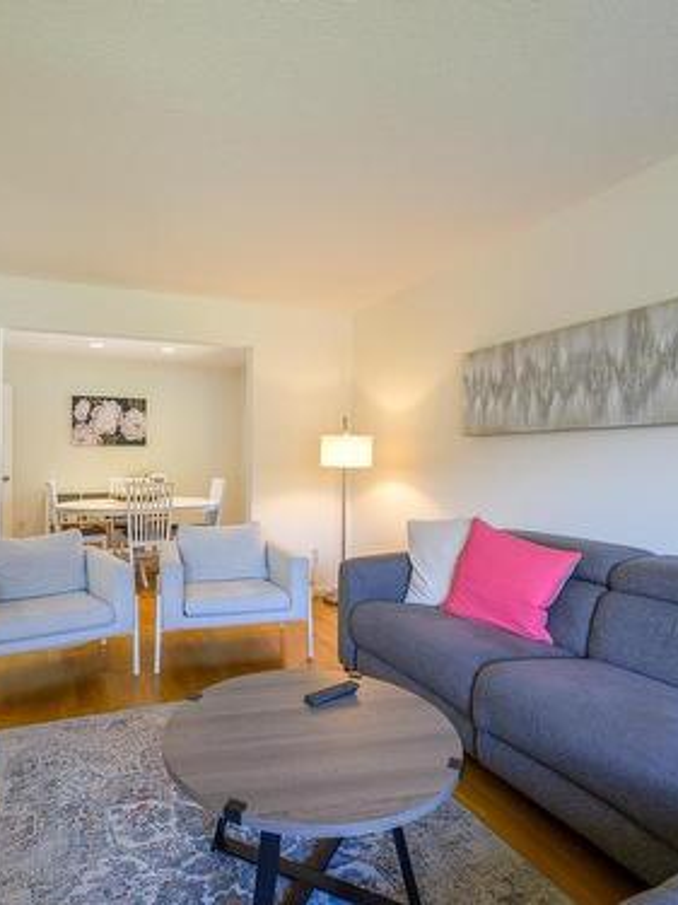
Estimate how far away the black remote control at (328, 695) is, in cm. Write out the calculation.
Edges: (304, 703), (359, 684)
Physical span across the view ≈ 17.6 cm
Apparent span = sqrt((359 - 304)^2 + (703 - 684)^2) = 58 px
Focal length ≈ 560 px
Depth = focal length * physical span / apparent span = 560 * 17.6 / 58 = 169.9 cm
